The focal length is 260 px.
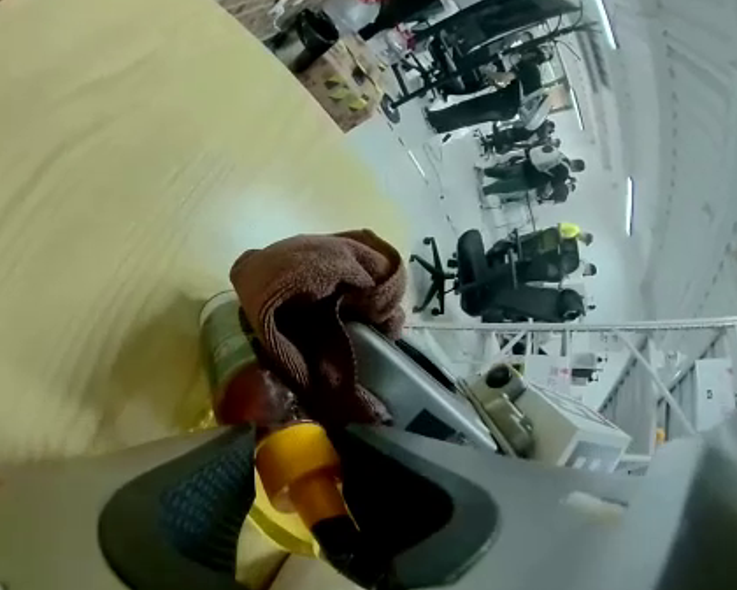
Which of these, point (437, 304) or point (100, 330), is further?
point (437, 304)

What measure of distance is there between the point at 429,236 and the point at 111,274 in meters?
2.374

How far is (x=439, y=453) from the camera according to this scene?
2.83 inches

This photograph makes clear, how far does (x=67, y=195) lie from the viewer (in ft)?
0.328

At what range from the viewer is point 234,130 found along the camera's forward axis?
212 mm

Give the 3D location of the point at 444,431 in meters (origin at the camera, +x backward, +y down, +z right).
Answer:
(-0.114, 0.060, 0.036)

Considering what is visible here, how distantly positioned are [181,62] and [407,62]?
3295 millimetres

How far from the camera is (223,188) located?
20.2 cm

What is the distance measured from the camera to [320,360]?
4.19 inches

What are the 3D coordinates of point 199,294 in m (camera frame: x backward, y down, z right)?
(-0.181, -0.001, -0.132)

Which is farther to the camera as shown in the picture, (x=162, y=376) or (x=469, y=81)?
(x=469, y=81)

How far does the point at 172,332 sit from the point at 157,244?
6.9cm

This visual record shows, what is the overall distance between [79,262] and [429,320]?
2.205 metres

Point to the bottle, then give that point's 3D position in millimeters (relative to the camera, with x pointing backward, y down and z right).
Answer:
(295,462), at (-77, 56, -22)

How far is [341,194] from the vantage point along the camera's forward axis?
0.330 meters

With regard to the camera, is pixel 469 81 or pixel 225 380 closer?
pixel 225 380

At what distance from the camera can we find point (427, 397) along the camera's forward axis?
11.3cm

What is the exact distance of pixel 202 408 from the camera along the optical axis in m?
0.174
